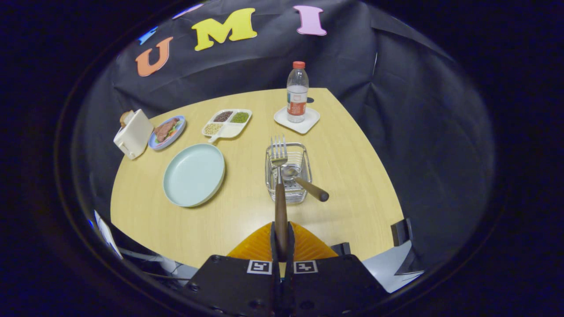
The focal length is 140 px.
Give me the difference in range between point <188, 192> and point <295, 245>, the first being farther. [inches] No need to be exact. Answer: 8
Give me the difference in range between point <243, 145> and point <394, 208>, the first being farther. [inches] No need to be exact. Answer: 6
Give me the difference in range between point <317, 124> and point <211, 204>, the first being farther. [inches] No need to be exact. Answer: 6
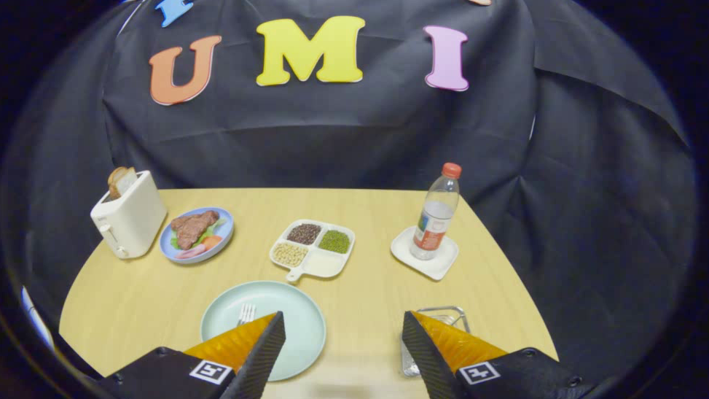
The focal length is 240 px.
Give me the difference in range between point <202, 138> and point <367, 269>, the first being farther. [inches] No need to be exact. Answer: 9
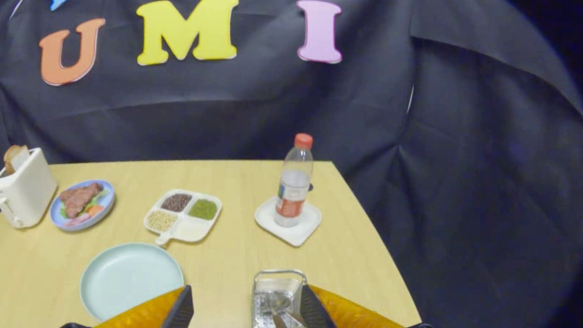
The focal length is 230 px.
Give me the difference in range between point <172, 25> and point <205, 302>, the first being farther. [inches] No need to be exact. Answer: 10
